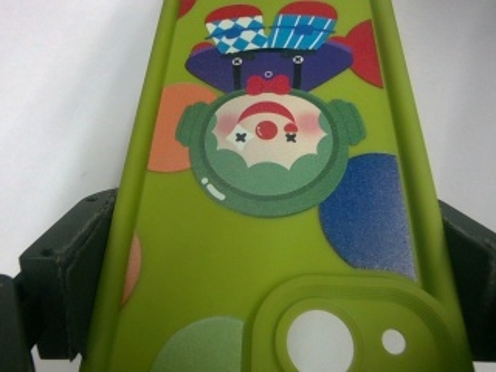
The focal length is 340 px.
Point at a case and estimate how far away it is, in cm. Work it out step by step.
Position in the image: (270, 233)
Endpoints: (120, 186), (433, 186)
Apparent size = 433 − 120 = 313 px
Real size ≈ 6.6 cm
Distance = focal length × real size ÷ apparent size = 340 × 6.6 ÷ 313 = 7.2 cm
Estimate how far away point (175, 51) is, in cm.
9.2
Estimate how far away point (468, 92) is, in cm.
18.3
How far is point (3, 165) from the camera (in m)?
0.19
